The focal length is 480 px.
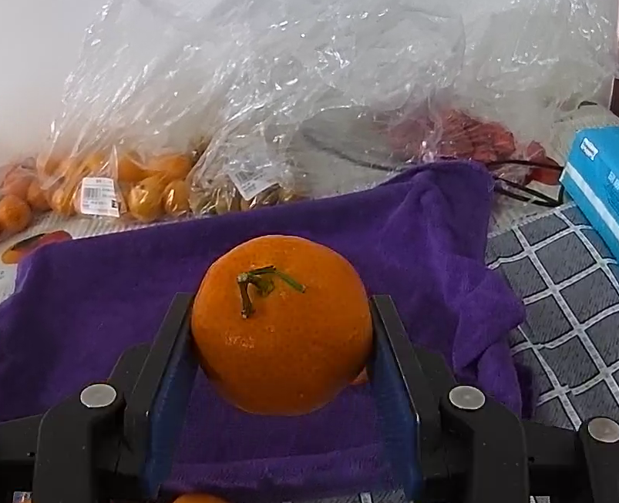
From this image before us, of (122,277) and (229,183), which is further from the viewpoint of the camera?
(229,183)

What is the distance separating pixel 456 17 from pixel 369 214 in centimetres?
16.1

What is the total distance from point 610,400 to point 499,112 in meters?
0.290

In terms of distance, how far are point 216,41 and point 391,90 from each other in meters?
0.176

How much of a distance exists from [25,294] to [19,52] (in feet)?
0.917

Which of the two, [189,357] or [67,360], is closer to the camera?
[189,357]

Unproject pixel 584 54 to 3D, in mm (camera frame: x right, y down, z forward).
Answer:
(265, -176, 368)

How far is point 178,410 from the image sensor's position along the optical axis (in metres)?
0.089

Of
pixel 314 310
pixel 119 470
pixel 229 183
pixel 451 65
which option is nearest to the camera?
pixel 119 470

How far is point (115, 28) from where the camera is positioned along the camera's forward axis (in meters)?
0.348

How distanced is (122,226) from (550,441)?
1.374 feet

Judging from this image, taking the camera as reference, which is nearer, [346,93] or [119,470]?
[119,470]

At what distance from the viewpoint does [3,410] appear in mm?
259

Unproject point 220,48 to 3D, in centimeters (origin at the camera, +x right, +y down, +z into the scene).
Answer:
(-8.1, -18.3, 39.8)

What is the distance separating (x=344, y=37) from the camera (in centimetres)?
25.8

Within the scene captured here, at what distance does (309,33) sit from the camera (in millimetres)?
293

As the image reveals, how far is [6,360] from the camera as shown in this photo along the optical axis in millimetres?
282

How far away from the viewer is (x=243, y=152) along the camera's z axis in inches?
15.29

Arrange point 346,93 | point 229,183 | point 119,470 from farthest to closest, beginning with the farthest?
point 229,183, point 346,93, point 119,470

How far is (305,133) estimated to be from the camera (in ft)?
1.226

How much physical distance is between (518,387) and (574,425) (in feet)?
0.152

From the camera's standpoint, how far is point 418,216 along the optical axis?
0.344 m

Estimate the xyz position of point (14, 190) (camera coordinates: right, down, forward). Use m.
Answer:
(-0.322, -0.058, 0.446)
